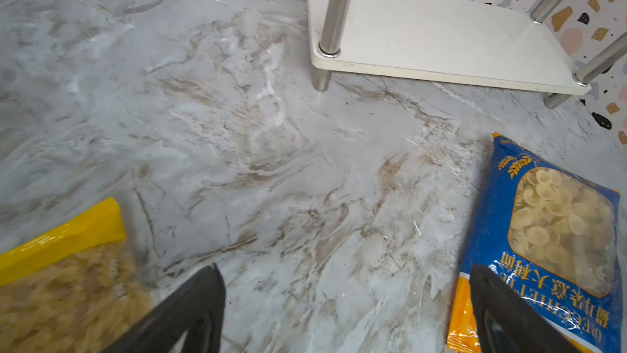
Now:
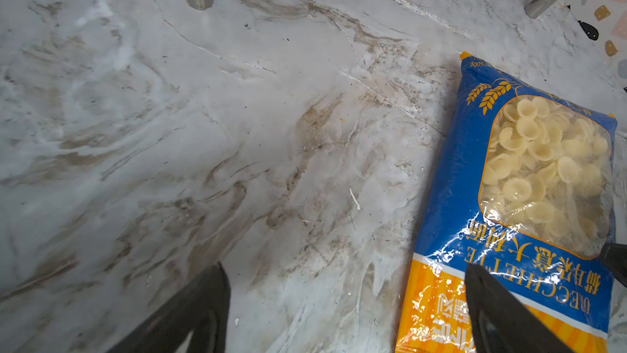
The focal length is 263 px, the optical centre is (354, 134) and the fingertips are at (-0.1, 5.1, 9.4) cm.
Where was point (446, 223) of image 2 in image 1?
[484, 252]
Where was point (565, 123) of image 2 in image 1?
[574, 191]
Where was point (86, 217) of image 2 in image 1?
[262, 212]
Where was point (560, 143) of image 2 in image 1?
[570, 204]
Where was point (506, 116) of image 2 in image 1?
[527, 180]
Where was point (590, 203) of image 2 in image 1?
[596, 254]
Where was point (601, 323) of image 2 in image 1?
[612, 352]
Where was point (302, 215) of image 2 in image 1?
[383, 233]
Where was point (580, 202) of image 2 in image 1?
[588, 252]
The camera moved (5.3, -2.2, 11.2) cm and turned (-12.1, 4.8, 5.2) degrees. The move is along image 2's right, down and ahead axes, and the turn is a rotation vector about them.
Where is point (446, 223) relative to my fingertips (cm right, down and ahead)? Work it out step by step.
Same point in image 1: (484, 252)
Lens distortion: small, but non-square pixels can throw off triangulation
Depth by eye ≈ 21.3 cm
Right of the camera ≈ 7.5 cm
Down from the camera ≈ 6.7 cm
Offset = (right, down, depth) - fingertips = (7.5, 6.7, 21.3) - (-0.1, 5.1, 9.4) = (7.6, 1.6, 11.9) cm
Would closing now pinch that exact spot? no
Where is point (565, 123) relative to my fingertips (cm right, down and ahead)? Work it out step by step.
Same point in image 1: (574, 191)
Lens distortion: small
With the camera's turn undone = (574, 191) rotated by (12.1, -4.8, -5.2) degrees = (538, 115)
Disparity in x = 538 - 565 = -27 px
Pixels from centre = 538 - 354 = 184 px
Depth = (focal length × move right - pixels from centre × move ahead) / disparity = (263 × 5.3 - 184 × 11.2) / (-27) = (1393.9 - 2060.8) / (-27) = -666.9 / (-27) = 24.7 cm
Right of the camera = (x - centre x) × depth / focal length = (565 - 354) × 24.7 / 263 = 19.8 cm
Down from the camera = (y - centre y) × depth / focal length = (123 - 134) × 24.7 / 263 = -1.0 cm
Offset = (right, down, depth) - fingertips = (19.8, -1.0, 24.7) - (-0.1, 5.1, 9.4) = (19.9, -6.1, 15.3) cm
Would closing now pinch that exact spot? no
